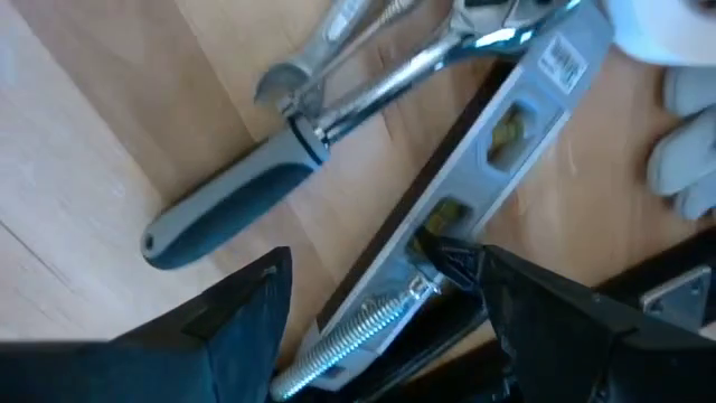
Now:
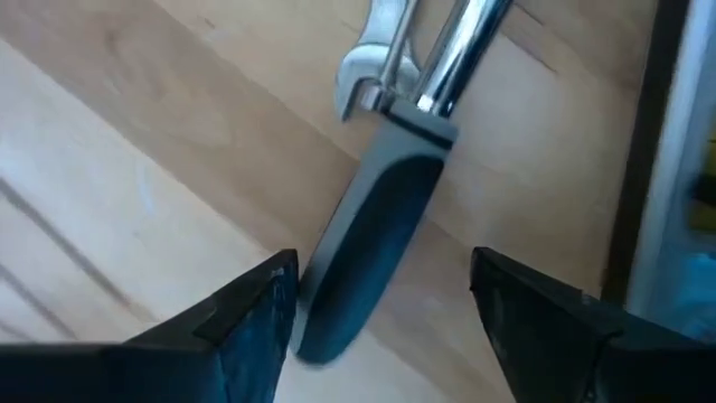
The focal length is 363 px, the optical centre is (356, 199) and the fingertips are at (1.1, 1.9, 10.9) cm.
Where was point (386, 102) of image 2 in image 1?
[293, 114]
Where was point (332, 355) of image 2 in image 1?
[174, 265]
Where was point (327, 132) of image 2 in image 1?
[236, 103]
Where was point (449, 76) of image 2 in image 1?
[340, 122]
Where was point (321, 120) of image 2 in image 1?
[236, 93]
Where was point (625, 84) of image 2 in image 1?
[416, 164]
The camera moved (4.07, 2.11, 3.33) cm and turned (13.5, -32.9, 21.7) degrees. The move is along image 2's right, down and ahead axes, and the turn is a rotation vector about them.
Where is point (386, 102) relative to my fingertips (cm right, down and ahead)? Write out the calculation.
Match in image 1: (293, 114)
Lens distortion: small
With the camera's turn undone = (293, 114) rotated by (-13.5, 32.9, -21.7) degrees = (493, 188)
Parallax in x = 493 - 386 = 107 px
Pixels from centre = 493 - 356 = 137 px
Depth = (focal length * move right - pixels from centre * move ahead) / parallax = (363 * 4.07 - 137 * 3.33) / 107 = (1477.41 - 456.21) / 107 = 1021.2 / 107 = 9.5 cm
Right of the camera = (x - centre x) * depth / focal length = (386 - 356) * 9.5 / 363 = 0.8 cm
Down from the camera = (y - centre y) * depth / focal length = (102 - 199) * 9.5 / 363 = -2.5 cm
Offset = (right, down, depth) - fingertips = (0.8, -2.5, 9.5) - (1.1, 1.9, 10.9) = (-0.3, -4.4, -1.4) cm
Would closing now pinch that exact spot? no
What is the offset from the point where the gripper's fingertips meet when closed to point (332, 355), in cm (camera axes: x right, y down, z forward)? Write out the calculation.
Match in image 1: (174, 265)
Lens distortion: small
With the camera's turn undone = (174, 265) rotated by (-13.5, 32.9, -21.7) degrees = (440, 374)
Parallax in x = 440 - 332 = 108 px
Pixels from centre = 440 - 356 = 84 px
Depth = (focal length * move right - pixels from centre * move ahead) / parallax = (363 * 4.07 - 84 * 3.33) / 108 = (1477.41 - 279.72) / 108 = 1197.69 / 108 = 11.1 cm
Right of the camera = (x - centre x) * depth / focal length = (332 - 356) * 11.1 / 363 = -0.7 cm
Down from the camera = (y - centre y) * depth / focal length = (355 - 199) * 11.1 / 363 = 4.8 cm
Offset = (right, down, depth) - fingertips = (-0.7, 4.8, 11.1) - (1.1, 1.9, 10.9) = (-1.8, 2.9, 0.2) cm
Would closing now pinch that exact spot? no
